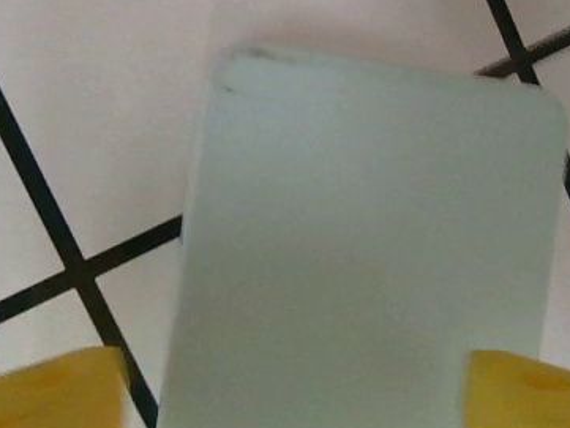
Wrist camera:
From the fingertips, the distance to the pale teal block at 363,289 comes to 0.9 in.
